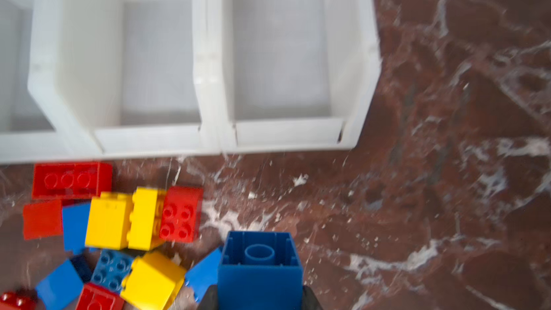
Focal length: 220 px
If the blue cube at column 261, row 272 is handed over to where the yellow cube at column 152, row 283 sits, which way does it travel in the image, right or left?
left
If you extend the line from the blue cube at column 261, row 272 through the small yellow lego at column 110, row 207 beyond the small yellow lego at column 110, row 207, does it keep heading right or left horizontally?
left
Suppose the blue cube at column 261, row 272 were placed in the small yellow lego at column 110, row 207's spot. Would it appear smaller in the camera image than it does now?
yes
